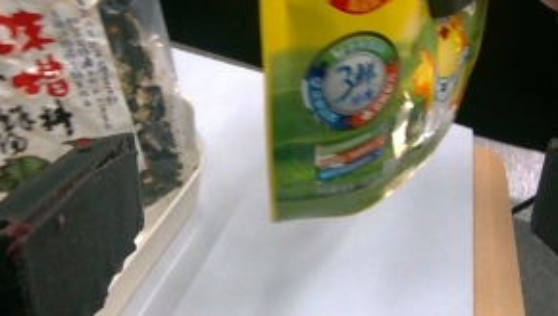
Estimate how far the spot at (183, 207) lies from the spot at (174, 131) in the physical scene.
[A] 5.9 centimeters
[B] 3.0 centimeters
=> A
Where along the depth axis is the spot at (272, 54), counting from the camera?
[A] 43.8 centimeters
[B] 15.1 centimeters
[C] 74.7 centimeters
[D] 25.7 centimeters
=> B
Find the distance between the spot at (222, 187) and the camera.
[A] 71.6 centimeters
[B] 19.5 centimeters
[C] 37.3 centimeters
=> C
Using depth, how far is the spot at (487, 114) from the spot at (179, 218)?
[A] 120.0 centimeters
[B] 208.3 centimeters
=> A
